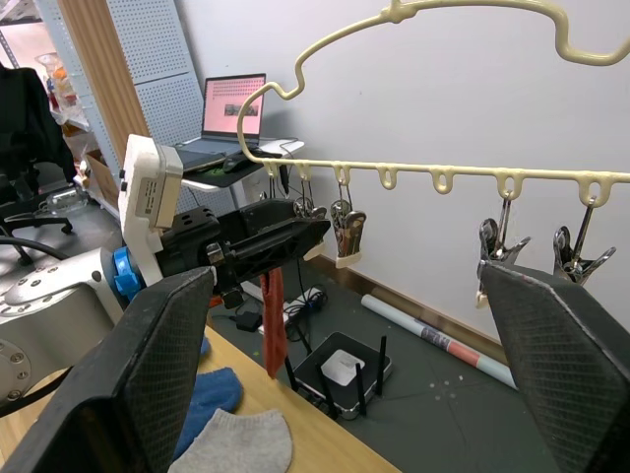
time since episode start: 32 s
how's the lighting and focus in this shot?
the scene is evenly lit and mostly in sharp focus.
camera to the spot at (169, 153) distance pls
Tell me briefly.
About 20.5 cm from the camera.
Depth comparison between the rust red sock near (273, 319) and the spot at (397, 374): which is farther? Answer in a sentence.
The spot at (397, 374) is more distant.
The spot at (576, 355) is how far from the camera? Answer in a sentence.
It's roughly 6.7 cm from the lens.
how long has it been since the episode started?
it's been 32 seconds since the episode started.
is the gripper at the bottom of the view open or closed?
wide open
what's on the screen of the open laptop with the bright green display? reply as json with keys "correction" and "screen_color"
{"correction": "the laptop's display isn't green, it's mostly pink", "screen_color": "pink"}
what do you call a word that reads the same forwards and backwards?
it's called a palindrome.
